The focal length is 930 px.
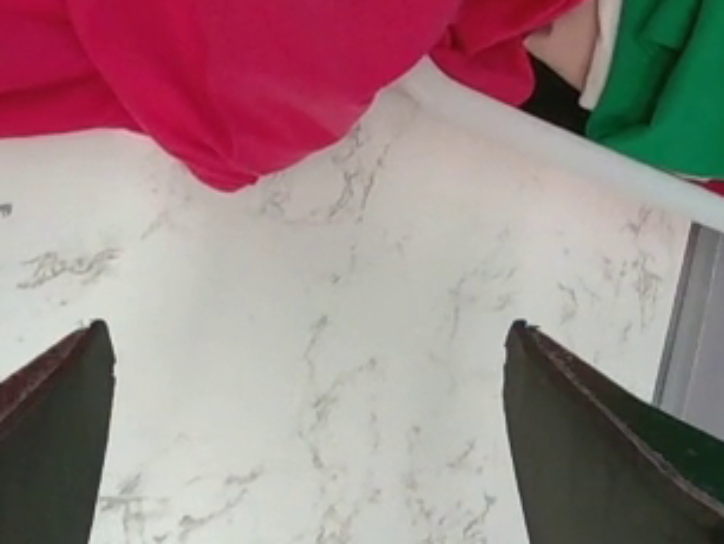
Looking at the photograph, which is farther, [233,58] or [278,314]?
[278,314]

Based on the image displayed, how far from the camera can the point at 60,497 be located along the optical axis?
4.72 inches

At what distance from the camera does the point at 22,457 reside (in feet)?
0.342

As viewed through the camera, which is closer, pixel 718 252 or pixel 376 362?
pixel 376 362

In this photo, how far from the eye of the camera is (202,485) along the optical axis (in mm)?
382

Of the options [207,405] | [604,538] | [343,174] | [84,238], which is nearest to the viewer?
[604,538]

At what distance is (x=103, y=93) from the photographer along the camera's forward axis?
0.347 meters

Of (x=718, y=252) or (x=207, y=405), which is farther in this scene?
(x=718, y=252)

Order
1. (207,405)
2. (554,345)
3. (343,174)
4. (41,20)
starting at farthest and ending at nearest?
(343,174) > (207,405) > (41,20) > (554,345)

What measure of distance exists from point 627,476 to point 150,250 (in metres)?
0.300

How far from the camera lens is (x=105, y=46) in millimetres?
336

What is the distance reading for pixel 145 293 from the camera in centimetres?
36.9

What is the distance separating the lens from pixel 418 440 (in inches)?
17.00

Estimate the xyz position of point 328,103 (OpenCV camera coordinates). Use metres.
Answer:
(-0.012, -0.058, 0.316)

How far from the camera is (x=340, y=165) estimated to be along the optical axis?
0.410 m

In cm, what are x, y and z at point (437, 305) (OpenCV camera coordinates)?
(3.5, 1.5, 43.6)

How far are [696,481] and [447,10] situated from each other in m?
0.224

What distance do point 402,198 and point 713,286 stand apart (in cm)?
23.7

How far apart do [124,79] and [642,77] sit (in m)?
0.193

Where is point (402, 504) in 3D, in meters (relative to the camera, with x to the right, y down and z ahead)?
(0.018, 0.105, 0.428)

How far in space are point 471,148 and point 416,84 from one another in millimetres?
143

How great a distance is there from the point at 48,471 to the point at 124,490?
10.46 inches

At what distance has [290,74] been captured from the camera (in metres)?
0.318
